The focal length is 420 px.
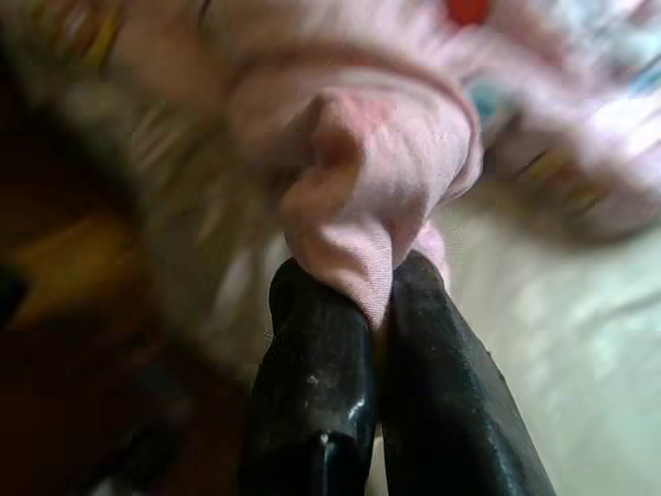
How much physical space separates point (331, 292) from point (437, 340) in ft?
0.057

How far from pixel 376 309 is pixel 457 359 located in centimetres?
1.4

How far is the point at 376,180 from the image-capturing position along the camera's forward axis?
6.1 centimetres

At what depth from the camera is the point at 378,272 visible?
0.222ft

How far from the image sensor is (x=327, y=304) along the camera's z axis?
6.2 centimetres

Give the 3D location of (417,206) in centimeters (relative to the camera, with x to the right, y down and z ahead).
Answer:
(1.6, -0.6, 7.3)

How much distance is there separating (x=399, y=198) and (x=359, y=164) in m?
0.011

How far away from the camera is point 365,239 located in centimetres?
6.7

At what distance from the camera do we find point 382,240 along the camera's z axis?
70 mm

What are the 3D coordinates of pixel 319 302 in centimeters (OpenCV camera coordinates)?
(-0.1, 0.9, 6.3)

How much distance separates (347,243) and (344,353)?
1.7 centimetres

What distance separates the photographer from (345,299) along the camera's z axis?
0.064 metres

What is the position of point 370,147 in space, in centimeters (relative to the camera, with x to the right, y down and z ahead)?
(0.7, -1.4, 6.2)

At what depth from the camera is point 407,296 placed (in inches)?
2.63

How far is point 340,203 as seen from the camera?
2.34 inches

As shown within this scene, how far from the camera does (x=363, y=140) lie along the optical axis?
62 mm
